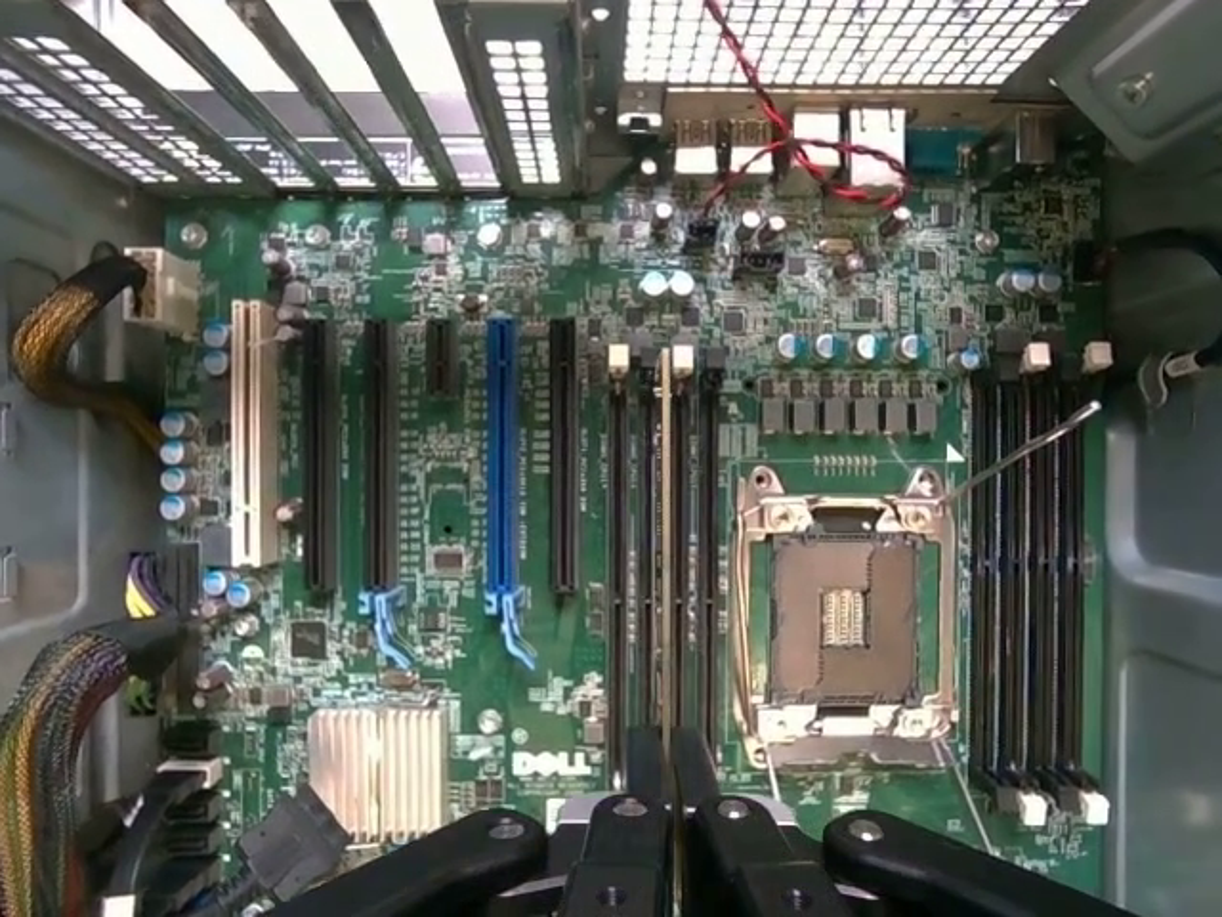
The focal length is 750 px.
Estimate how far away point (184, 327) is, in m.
0.249
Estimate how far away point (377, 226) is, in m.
0.257
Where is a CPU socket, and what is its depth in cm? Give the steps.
Location: (841, 614)
Edges: (843, 497), (843, 759)
Size in the image = 759 − 497 = 262 px
Physical size ≈ 8.8 cm
Distance = focal length × physical size ÷ size in the image = 750 × 8.8 ÷ 262 = 25.2 cm
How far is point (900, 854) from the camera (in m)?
0.086
